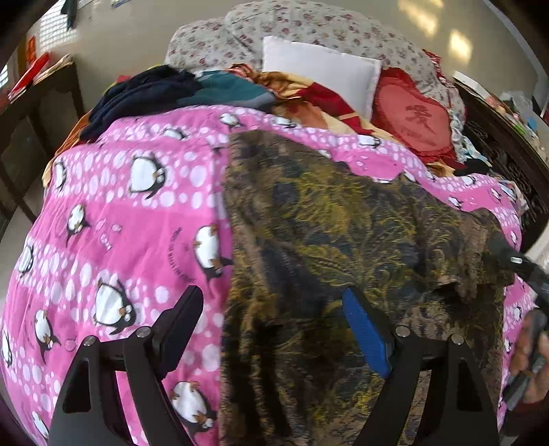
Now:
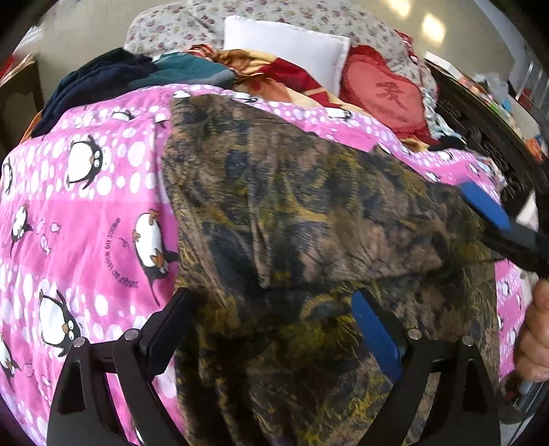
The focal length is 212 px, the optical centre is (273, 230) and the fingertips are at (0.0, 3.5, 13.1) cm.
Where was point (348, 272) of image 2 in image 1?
[365, 284]
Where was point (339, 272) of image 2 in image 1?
[357, 283]
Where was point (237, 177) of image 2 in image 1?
[283, 204]
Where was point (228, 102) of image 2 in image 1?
[275, 138]
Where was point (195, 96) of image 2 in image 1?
[248, 130]
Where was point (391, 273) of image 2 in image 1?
[400, 288]
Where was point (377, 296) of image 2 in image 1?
[385, 306]
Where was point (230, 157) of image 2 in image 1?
[277, 187]
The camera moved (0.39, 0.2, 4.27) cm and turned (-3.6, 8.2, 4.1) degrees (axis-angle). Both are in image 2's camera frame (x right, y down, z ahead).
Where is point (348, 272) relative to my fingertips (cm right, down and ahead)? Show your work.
Same point in image 1: (365, 284)
Lens distortion: too large to triangulate
Depth by eye ≈ 13.9 cm
Right of the camera ≈ 5.3 cm
Down from the camera ≈ 2.9 cm
From the fingertips = (right, down, depth) - fingertips = (5.3, 2.9, 13.9) - (0.0, 3.5, 13.1) = (5.3, -0.6, 0.8) cm
Between the fingers? no
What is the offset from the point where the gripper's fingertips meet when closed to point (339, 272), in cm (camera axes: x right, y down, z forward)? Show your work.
Same point in image 1: (357, 283)
Lens distortion: too large to triangulate
Depth by eye ≈ 13.7 cm
Right of the camera ≈ 4.5 cm
Down from the camera ≈ 2.8 cm
From the fingertips = (right, down, depth) - fingertips = (4.5, 2.8, 13.7) - (0.0, 3.5, 13.1) = (4.5, -0.7, 0.6) cm
Between the fingers? maybe
